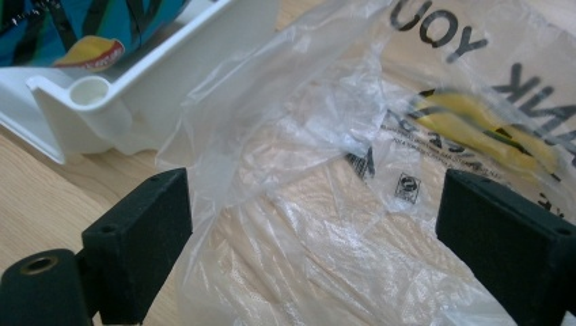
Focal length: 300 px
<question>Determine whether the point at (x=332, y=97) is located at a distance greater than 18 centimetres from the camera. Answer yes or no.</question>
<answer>yes</answer>
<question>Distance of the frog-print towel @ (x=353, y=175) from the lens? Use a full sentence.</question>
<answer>I don't see any frog-print towel in this image.</answer>
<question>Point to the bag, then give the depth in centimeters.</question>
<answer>(x=326, y=204), 19.5 centimetres</answer>
